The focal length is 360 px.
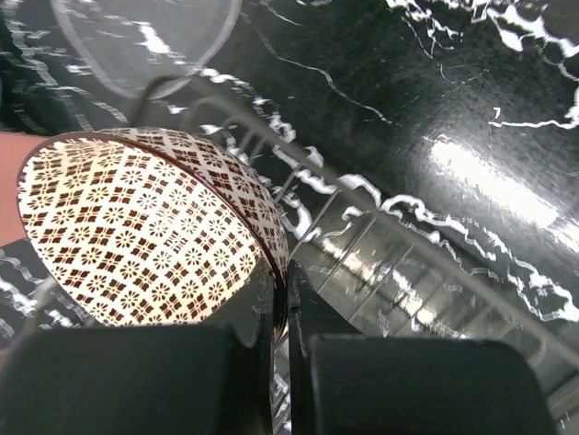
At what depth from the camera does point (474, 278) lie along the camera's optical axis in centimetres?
24.3

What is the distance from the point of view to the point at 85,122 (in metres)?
0.313

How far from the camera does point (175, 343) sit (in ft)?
0.125

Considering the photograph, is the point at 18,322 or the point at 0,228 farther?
the point at 18,322

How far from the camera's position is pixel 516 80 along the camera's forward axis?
0.211 metres

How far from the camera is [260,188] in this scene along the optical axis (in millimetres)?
137

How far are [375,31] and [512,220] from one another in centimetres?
14.9

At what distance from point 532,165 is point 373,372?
22.9cm

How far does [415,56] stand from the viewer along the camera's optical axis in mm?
224

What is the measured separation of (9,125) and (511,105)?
42.3cm

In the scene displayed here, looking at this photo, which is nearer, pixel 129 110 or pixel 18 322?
pixel 129 110

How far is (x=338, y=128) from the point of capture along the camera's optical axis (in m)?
0.248

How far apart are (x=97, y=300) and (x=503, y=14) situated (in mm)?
269

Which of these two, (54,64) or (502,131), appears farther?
(54,64)

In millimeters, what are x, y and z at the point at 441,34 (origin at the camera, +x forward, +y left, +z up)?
(217, -93, 111)

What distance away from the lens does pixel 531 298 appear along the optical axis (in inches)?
9.24

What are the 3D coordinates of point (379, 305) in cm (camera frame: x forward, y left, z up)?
(26.8, -6.7, -6.6)
